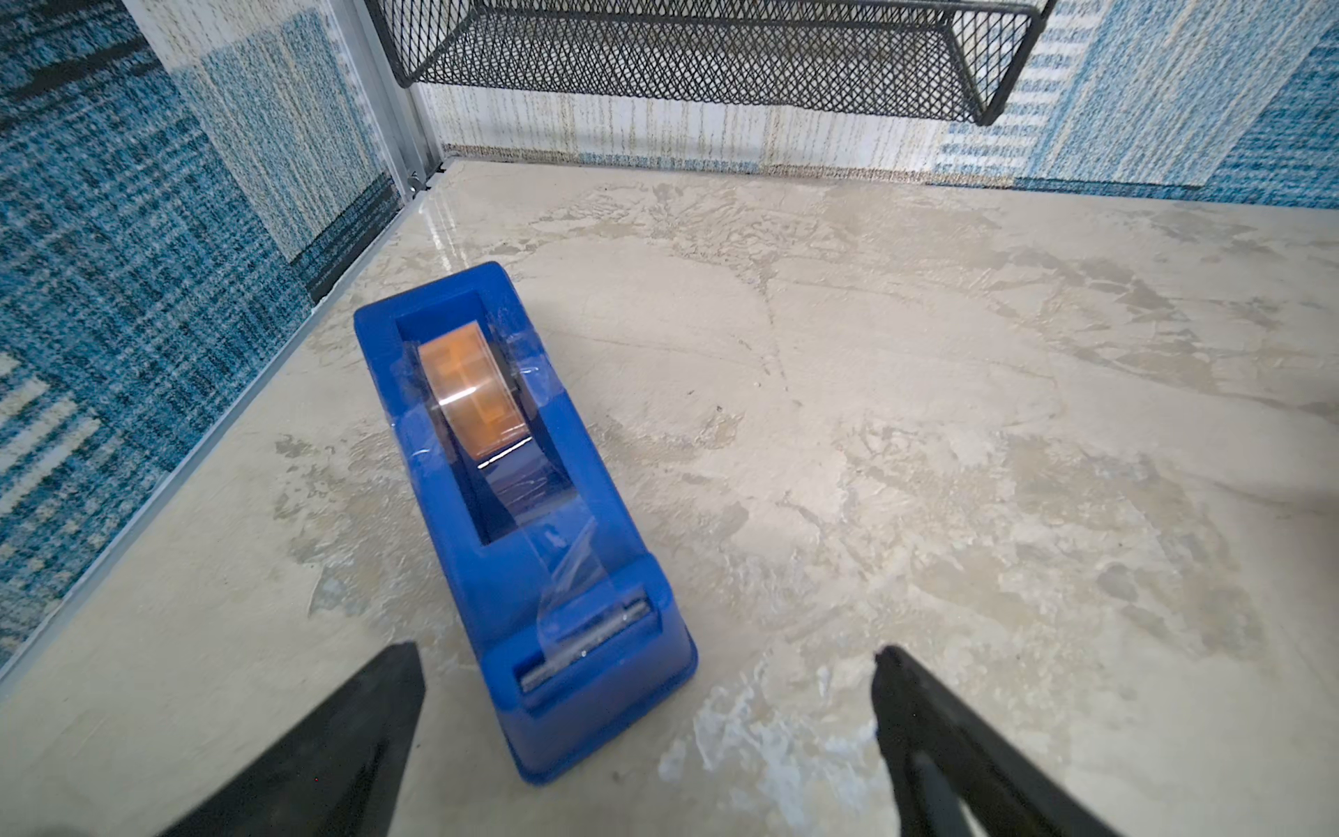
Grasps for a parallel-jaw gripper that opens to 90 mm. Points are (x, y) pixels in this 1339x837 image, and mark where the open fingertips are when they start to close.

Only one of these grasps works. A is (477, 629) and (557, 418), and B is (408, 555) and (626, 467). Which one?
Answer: B

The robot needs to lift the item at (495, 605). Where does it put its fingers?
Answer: [[390, 527], [610, 421]]

